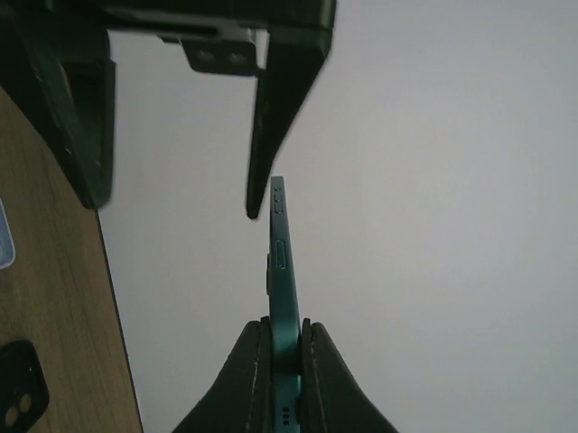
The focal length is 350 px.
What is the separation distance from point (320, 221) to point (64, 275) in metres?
0.353

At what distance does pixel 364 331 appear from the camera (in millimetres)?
569

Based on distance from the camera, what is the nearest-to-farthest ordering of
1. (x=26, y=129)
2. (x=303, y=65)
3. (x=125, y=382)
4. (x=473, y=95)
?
(x=303, y=65), (x=26, y=129), (x=125, y=382), (x=473, y=95)

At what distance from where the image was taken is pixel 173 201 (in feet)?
1.808

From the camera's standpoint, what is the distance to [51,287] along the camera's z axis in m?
0.390

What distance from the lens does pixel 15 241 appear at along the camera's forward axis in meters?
0.350

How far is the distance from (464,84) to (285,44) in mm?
546

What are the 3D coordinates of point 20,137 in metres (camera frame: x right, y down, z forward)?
(-0.292, -0.086, 0.381)

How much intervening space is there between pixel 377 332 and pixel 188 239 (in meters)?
0.339

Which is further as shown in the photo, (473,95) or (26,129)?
(473,95)

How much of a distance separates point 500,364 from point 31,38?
0.706 m

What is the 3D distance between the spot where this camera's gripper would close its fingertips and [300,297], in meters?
0.478

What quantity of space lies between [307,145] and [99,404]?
454mm

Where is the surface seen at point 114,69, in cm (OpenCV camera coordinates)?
(-7.8, -6.6, 15.7)

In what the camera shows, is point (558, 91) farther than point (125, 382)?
Yes

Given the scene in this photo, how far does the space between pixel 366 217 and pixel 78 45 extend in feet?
1.573

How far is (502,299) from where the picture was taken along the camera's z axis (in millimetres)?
571

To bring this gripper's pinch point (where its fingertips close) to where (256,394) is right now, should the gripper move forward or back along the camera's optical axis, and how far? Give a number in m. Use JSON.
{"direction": "back", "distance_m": 0.036}

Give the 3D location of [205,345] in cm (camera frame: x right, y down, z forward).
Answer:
(-13.2, 20.9, 56.5)

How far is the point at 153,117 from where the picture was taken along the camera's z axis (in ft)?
1.782

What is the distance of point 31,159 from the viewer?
392 millimetres

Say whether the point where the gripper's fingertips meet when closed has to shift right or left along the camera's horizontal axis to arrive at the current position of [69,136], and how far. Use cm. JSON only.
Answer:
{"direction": "left", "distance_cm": 7.9}

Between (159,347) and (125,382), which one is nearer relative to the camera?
(125,382)

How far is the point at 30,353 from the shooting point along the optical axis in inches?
13.19

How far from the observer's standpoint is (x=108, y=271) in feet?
1.787

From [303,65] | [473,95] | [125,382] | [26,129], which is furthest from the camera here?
[473,95]

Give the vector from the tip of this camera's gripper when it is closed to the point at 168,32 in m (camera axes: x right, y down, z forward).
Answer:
(-0.050, -0.110, 0.047)
